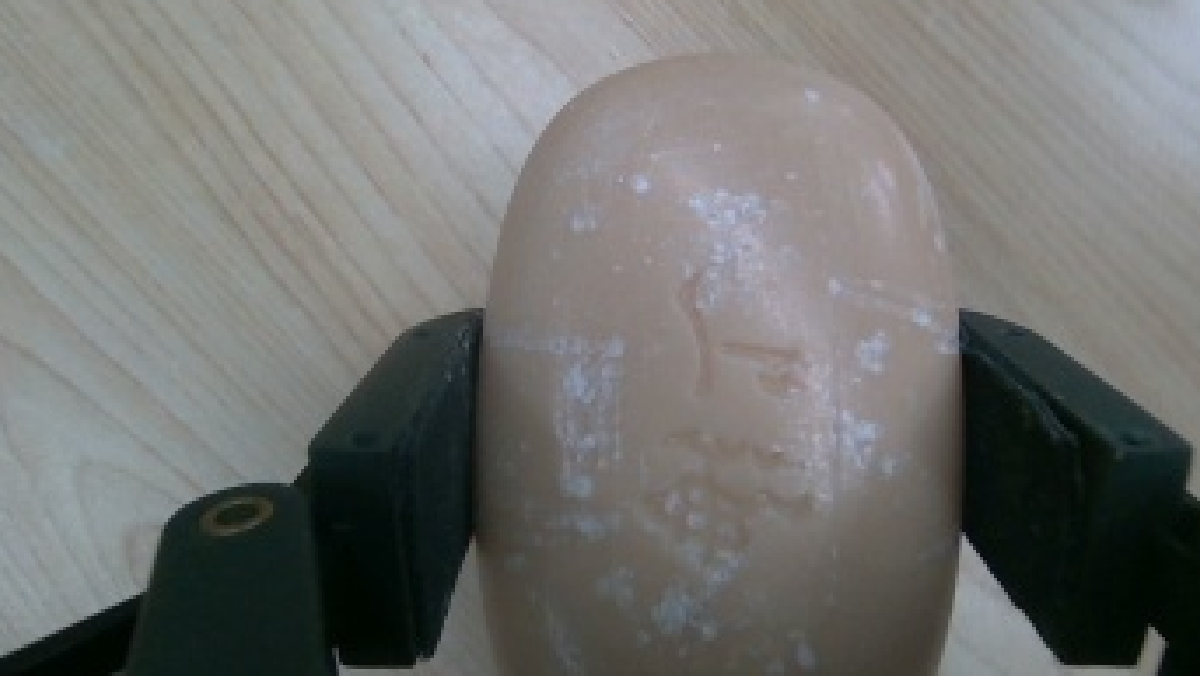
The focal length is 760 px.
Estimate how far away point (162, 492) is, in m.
0.134
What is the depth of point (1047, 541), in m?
0.074
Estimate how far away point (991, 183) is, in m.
0.154
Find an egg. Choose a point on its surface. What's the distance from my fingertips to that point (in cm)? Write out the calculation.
Where the fingertips would meet: pixel (709, 369), depth ≈ 11.2 cm
Egg: pixel (718, 397), depth ≈ 7.7 cm
Forward = object depth − fingertip depth = 7.7 − 11.2 = -3.5 cm
Right of the fingertips ≈ -0.2 cm
Down from the fingertips ≈ 0.1 cm
Distance = √(forward² + right² + down²) = √((-3.5)² + (-0.2)² + 0.1²) = 3.5 cm
